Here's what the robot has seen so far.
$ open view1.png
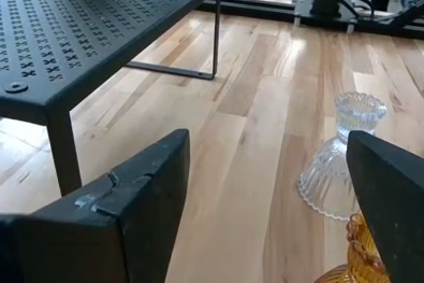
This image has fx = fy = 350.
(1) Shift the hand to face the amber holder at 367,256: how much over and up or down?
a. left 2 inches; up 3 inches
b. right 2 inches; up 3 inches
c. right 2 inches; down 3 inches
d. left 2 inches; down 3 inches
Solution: c
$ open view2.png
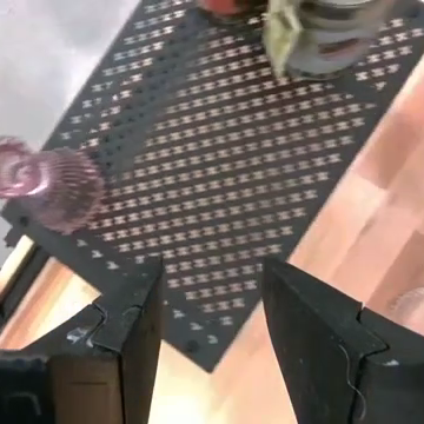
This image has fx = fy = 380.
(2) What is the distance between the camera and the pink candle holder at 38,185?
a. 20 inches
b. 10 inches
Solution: b
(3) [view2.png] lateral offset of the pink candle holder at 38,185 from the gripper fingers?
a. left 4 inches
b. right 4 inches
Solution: a
